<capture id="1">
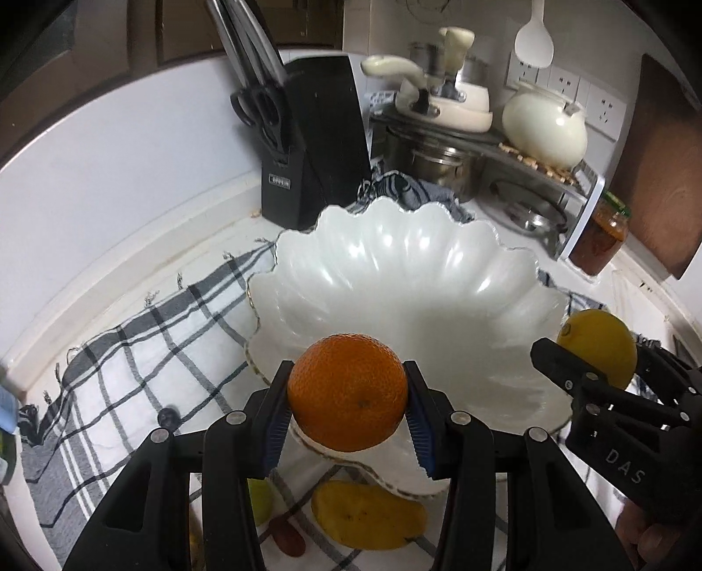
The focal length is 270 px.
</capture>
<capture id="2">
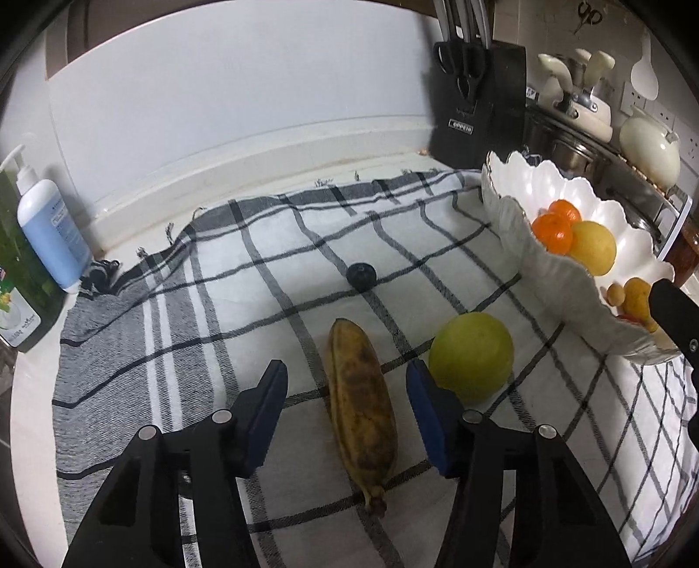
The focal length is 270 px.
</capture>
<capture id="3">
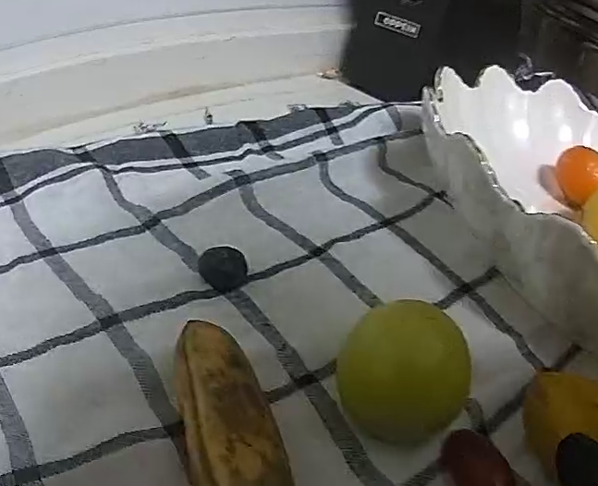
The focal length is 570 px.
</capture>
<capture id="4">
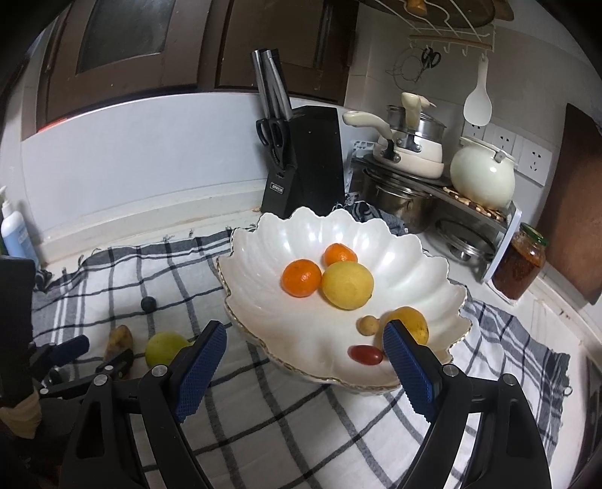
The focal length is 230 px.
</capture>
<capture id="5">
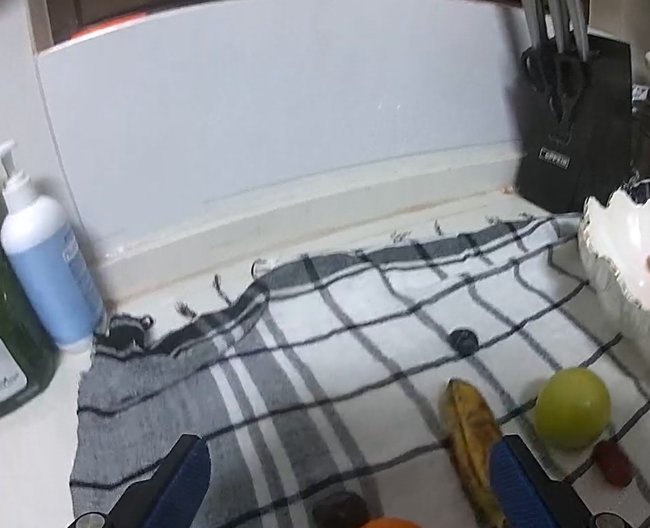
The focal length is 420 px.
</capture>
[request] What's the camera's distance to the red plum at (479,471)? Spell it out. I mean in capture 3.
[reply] Seventeen centimetres.
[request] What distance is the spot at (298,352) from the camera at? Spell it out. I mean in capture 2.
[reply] Sixteen centimetres.
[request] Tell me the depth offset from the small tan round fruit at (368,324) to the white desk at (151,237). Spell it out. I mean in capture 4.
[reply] Twelve centimetres.
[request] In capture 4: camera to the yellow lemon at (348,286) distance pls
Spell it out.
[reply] Twenty-five centimetres.
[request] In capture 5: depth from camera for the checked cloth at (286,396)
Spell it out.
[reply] Twenty-six centimetres.
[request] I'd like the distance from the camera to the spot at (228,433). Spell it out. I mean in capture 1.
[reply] Seven centimetres.
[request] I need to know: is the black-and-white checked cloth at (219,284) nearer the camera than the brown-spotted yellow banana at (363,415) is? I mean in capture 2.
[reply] No.
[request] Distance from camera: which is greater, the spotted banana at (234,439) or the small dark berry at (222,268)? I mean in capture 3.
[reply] The small dark berry.
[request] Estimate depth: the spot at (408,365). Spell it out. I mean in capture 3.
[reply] Eighteen centimetres.
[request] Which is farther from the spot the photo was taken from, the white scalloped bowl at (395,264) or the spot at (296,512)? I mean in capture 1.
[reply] The white scalloped bowl at (395,264).
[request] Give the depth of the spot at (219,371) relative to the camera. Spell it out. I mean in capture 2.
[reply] Fifteen centimetres.
